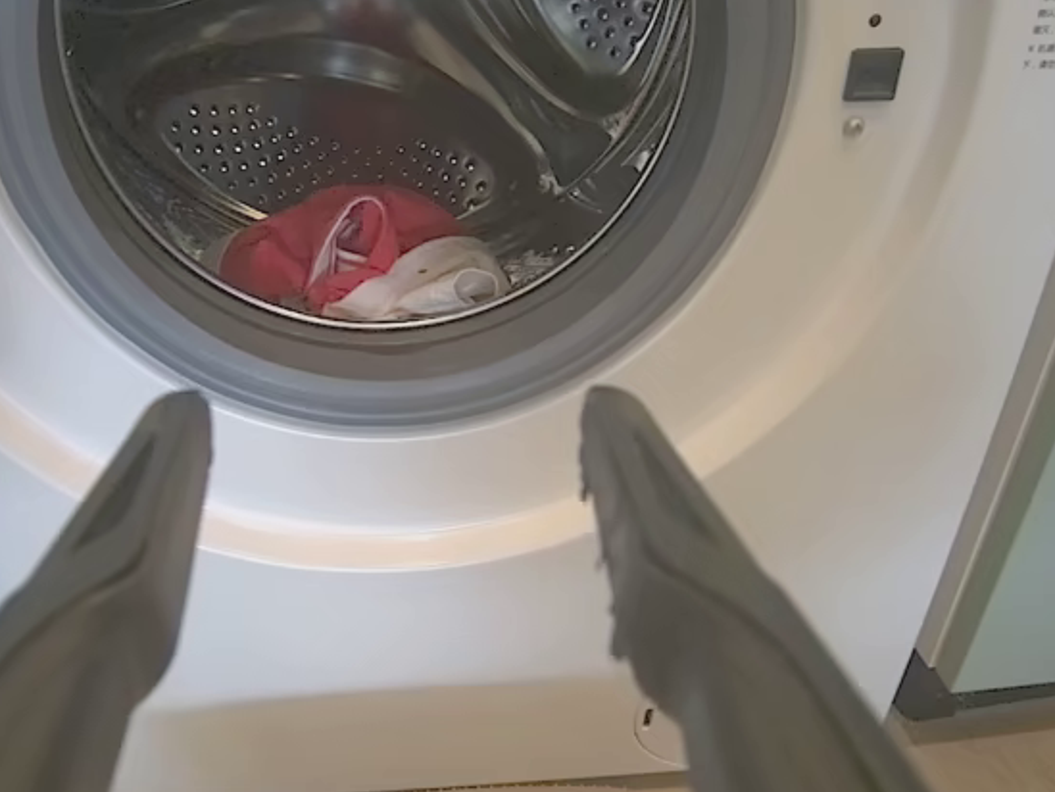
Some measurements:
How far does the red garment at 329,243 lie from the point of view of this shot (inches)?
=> 19 in
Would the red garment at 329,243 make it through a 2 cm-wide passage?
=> No
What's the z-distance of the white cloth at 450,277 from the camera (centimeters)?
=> 48 cm
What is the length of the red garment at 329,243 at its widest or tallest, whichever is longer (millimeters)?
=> 104 mm
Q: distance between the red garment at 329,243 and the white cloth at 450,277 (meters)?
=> 0.06 m
